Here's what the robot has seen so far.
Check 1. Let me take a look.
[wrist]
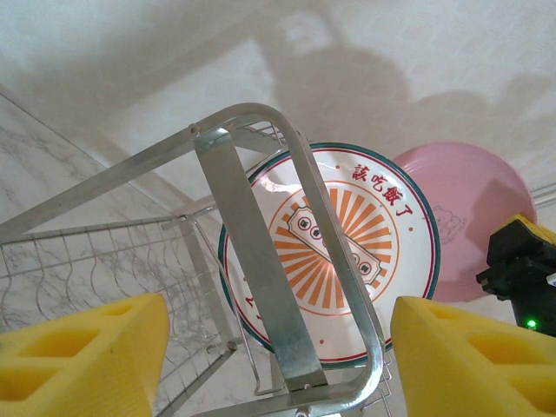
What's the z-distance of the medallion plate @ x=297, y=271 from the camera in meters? roughly 0.282 meters
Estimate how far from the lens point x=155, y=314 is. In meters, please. roughly 0.087 meters
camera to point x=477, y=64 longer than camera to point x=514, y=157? no
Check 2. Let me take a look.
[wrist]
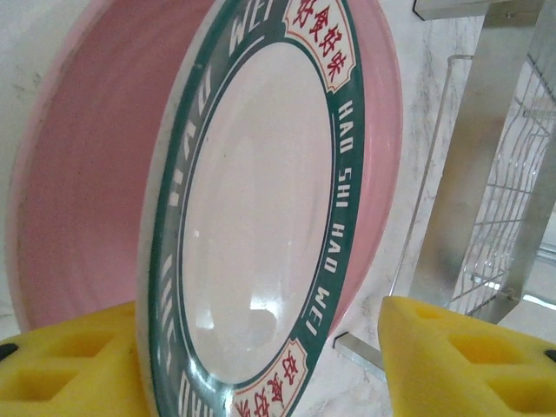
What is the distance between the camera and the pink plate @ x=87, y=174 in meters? roughly 0.120 meters
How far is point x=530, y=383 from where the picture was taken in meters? roughly 0.057 meters
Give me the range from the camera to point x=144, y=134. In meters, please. roughly 0.129 meters
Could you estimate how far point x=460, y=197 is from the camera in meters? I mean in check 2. roughly 0.227 meters
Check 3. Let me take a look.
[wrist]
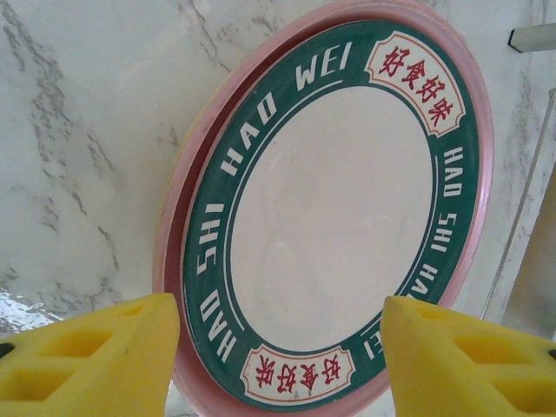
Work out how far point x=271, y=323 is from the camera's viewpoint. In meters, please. roughly 0.158 meters
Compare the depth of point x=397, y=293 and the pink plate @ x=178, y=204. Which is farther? point x=397, y=293
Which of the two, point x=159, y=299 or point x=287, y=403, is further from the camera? point x=287, y=403
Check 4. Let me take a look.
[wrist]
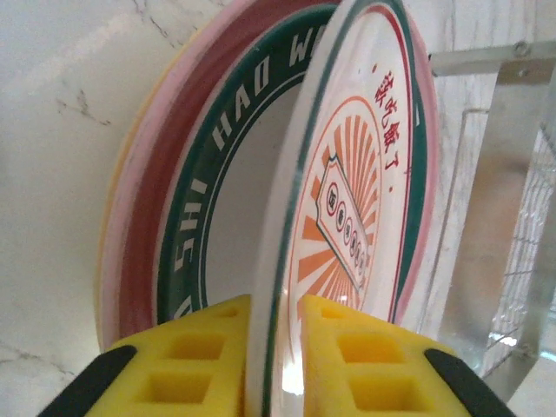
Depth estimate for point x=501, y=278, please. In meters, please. roughly 0.211 meters
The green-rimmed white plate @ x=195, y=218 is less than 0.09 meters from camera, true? no
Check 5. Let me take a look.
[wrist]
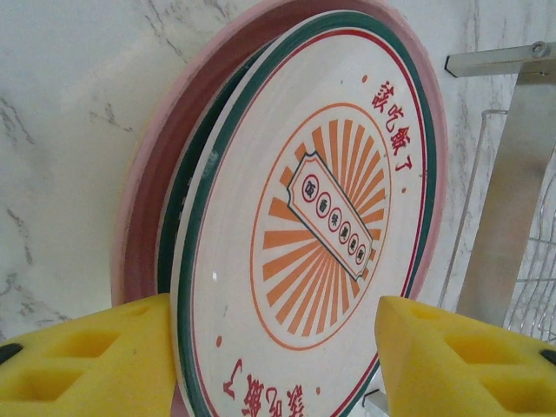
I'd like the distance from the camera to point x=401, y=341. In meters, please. roughly 0.077 meters
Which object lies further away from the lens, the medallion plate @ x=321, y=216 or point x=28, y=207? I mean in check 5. the medallion plate @ x=321, y=216
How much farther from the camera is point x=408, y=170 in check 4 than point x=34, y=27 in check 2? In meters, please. 0.092 meters
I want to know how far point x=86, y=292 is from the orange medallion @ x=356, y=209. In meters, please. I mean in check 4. roughly 0.109 meters
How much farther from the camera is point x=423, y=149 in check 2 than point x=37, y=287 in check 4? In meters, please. 0.201 meters
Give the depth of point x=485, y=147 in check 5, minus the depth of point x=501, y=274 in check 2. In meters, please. -0.208 meters
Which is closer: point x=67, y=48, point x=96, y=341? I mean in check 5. point x=96, y=341
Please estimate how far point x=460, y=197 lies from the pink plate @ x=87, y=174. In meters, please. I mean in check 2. roughly 0.219 meters
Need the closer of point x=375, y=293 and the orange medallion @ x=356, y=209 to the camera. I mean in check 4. the orange medallion @ x=356, y=209
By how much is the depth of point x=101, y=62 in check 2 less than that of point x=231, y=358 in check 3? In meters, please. 0.022 meters
